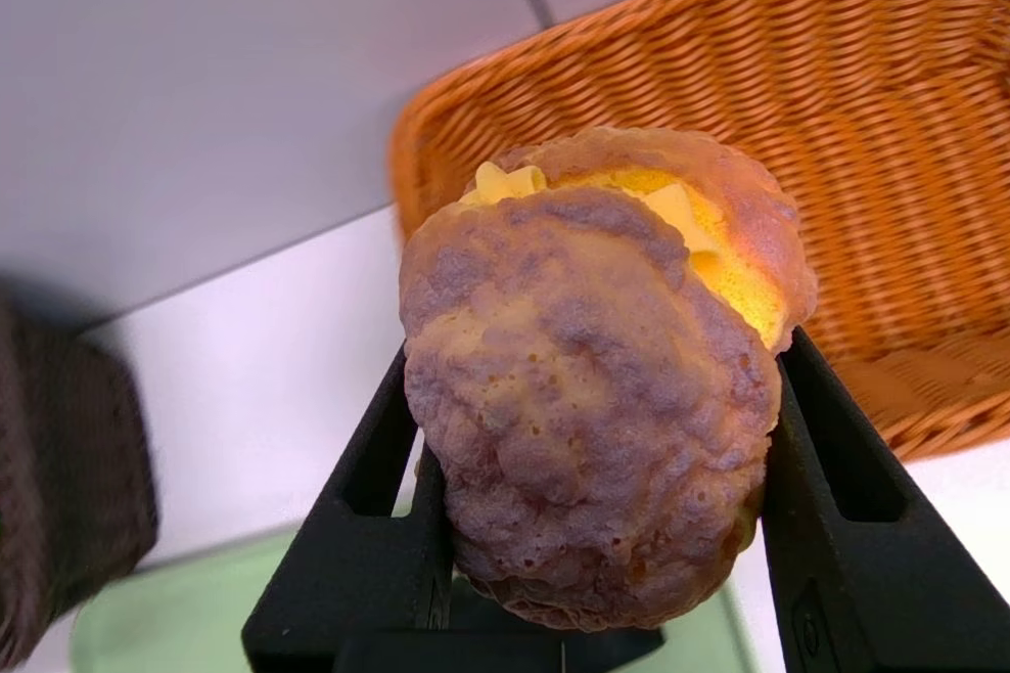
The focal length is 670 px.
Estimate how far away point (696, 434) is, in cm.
8.5
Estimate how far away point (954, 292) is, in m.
0.284
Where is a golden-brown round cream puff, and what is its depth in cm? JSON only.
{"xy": [595, 377], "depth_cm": 8.2}
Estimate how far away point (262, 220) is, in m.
0.371
